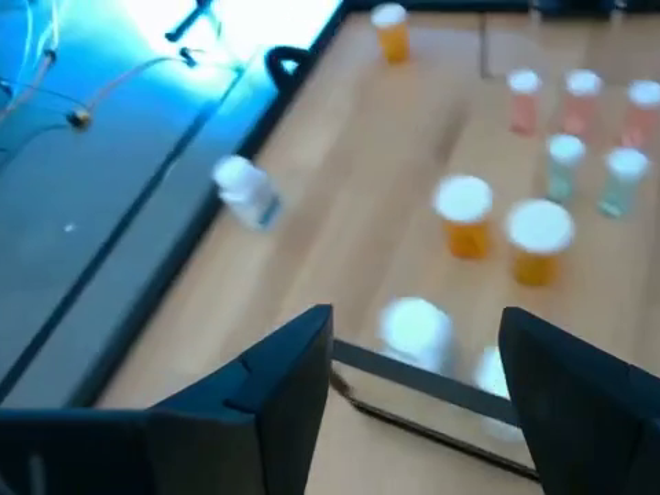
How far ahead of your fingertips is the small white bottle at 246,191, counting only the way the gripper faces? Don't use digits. thirty-eight centimetres
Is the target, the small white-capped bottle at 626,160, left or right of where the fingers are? right
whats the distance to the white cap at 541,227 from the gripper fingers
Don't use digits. twenty-five centimetres
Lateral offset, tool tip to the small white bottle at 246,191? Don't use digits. sixteen centimetres left
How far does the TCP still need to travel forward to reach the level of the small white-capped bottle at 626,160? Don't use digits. twenty-five centimetres
